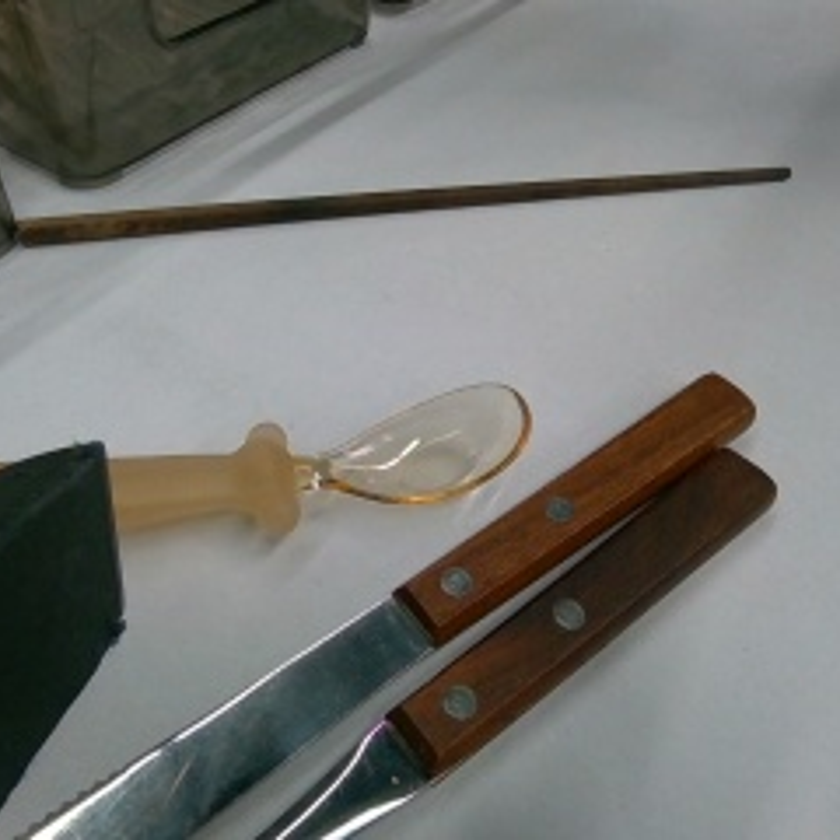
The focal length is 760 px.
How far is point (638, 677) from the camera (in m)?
0.145
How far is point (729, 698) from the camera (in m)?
0.144
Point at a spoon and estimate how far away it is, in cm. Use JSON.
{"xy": [453, 439], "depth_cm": 17.8}
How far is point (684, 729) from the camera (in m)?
0.139
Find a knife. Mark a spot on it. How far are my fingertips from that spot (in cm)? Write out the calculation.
Where the fingertips would meet: at (484, 470), depth ≈ 11.4 cm
Knife: at (204, 764), depth ≈ 12.2 cm
Ahead = object depth − fingertip depth = 12.2 − 11.4 = 0.8 cm
Right of the fingertips ≈ -4.4 cm
Down from the fingertips ≈ 4.8 cm
Total distance = √(ahead² + right² + down²) = √(0.8² + (-4.4)² + 4.8²) = 6.6 cm
